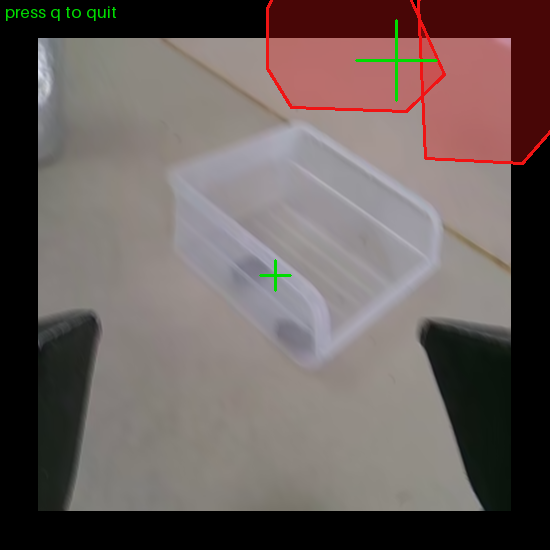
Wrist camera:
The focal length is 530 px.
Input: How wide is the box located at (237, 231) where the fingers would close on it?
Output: 11.0 cm.
